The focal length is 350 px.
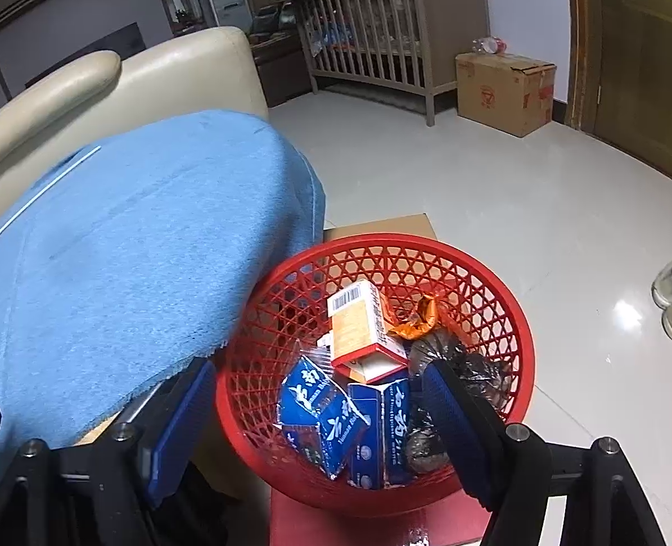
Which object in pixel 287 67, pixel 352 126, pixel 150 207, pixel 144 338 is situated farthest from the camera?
pixel 287 67

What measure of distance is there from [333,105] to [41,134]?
6.485 feet

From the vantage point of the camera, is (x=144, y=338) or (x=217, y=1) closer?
(x=144, y=338)

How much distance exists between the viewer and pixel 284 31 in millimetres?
2632

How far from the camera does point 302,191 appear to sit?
1.328 ft

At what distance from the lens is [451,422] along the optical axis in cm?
9.0

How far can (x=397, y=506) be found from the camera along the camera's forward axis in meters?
0.163

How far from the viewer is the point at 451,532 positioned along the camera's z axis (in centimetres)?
23.4

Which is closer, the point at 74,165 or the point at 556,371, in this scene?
the point at 74,165

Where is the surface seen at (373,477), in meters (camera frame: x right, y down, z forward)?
(0.029, 0.148, 0.218)

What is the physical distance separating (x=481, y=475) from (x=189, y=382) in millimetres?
87

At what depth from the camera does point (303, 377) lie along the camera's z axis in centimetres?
28.1

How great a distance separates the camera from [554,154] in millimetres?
1403

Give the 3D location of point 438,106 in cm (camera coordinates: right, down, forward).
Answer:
(65.4, -103.6, 192.9)

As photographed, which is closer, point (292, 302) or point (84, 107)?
point (292, 302)

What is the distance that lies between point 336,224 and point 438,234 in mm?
374

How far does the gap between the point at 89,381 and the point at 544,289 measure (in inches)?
42.31

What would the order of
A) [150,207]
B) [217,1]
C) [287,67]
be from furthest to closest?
[217,1], [287,67], [150,207]

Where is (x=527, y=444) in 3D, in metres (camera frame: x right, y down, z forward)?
(0.049, 0.043, 0.070)

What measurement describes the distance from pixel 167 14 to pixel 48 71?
1.732m

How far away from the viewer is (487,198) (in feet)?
4.083

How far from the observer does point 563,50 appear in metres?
1.322

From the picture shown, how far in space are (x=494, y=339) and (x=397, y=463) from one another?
0.413 feet
